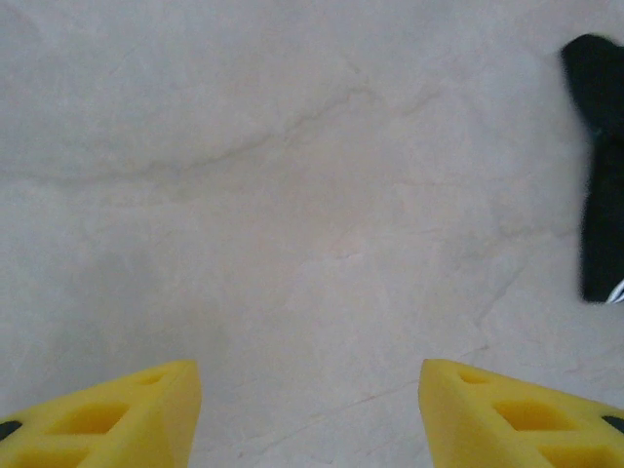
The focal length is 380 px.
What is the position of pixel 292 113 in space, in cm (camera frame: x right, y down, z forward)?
(-0.8, -6.6, 20.9)

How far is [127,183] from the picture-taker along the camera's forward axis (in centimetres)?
16.8

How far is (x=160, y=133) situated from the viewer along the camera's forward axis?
0.580 feet

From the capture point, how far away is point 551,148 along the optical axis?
31.2 centimetres

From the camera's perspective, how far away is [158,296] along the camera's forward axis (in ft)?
0.55

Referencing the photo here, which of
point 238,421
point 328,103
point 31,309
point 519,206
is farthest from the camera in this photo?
point 519,206

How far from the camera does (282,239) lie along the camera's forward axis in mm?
198

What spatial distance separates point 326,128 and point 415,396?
16.5 cm

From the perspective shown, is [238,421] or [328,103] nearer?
[238,421]

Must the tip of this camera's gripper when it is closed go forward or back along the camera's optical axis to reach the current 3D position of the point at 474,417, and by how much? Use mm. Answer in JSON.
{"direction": "back", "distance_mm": 27}

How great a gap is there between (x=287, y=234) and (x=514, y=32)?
0.26 m

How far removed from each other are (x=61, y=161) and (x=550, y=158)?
1.113 feet

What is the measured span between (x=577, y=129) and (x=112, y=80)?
14.33 inches

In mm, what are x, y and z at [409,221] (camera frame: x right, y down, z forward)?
(64, -8, 237)

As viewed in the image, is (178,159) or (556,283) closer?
(178,159)

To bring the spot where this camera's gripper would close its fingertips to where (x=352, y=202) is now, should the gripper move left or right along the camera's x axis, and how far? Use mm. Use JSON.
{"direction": "right", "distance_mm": 26}

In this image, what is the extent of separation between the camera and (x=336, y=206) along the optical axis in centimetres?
21.5

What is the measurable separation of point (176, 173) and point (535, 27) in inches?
12.82

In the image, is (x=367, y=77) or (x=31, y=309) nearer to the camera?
(x=31, y=309)

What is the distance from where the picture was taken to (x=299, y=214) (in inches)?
8.04

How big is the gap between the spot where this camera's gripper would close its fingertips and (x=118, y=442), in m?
0.05

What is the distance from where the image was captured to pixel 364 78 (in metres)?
0.23

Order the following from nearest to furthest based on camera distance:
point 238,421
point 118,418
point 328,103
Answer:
point 118,418 < point 238,421 < point 328,103

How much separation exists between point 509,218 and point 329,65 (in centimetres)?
17.1

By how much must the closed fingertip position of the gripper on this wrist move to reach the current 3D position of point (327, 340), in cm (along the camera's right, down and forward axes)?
(1.0, 2.1, 11.0)

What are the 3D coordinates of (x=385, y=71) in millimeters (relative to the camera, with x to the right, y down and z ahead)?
(50, -104, 241)

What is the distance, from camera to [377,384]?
214 mm
